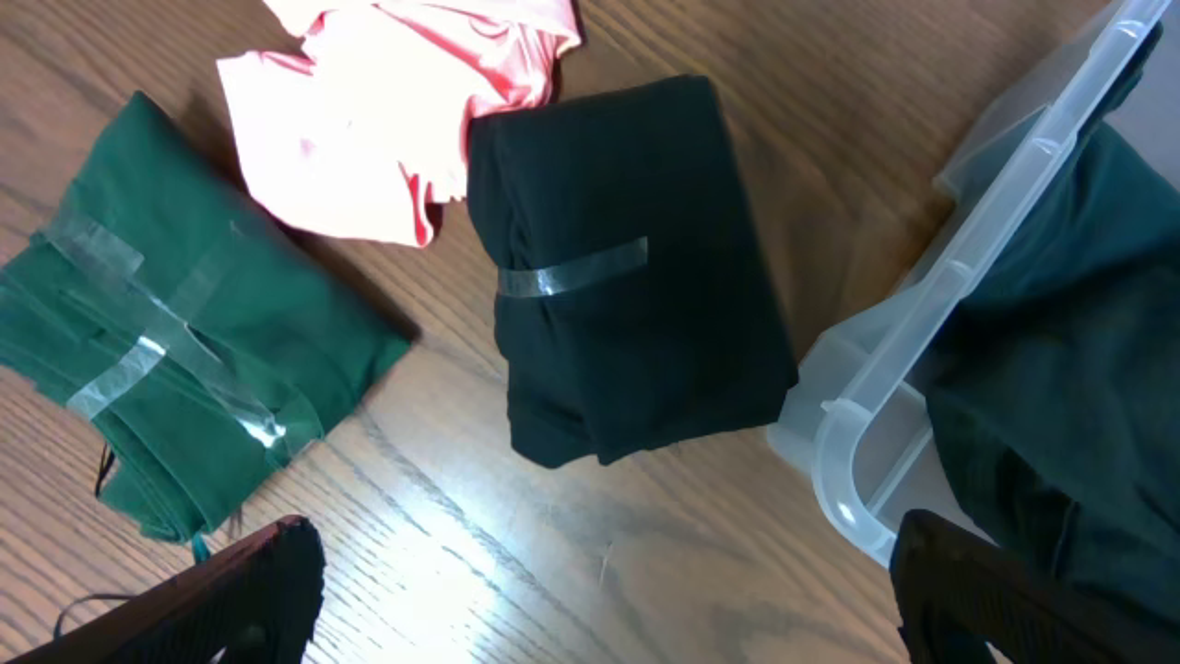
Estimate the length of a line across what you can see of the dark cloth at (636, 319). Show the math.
Real size ≈ 16.4 cm
Edges: (591, 99), (662, 446)
Size in the image = sqrt((662 - 591)^2 + (446 - 99)^2) = 354 px
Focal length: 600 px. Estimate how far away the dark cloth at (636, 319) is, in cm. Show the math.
Depth = focal length * real size / size in the image = 600 * 16.4 / 354 = 27.8 cm
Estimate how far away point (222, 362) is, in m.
0.270
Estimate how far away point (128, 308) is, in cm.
26.6
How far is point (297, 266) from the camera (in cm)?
28.5
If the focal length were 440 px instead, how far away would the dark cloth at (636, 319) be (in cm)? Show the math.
Depth = focal length * real size / size in the image = 440 * 16.4 / 354 = 20.4 cm
